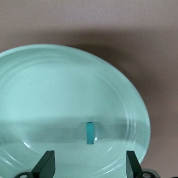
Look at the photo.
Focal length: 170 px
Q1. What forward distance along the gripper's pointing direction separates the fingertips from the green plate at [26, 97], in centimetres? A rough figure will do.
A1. 2 cm

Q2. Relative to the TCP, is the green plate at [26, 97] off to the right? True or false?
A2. false

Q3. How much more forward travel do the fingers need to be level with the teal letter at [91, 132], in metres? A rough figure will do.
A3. 0.03 m

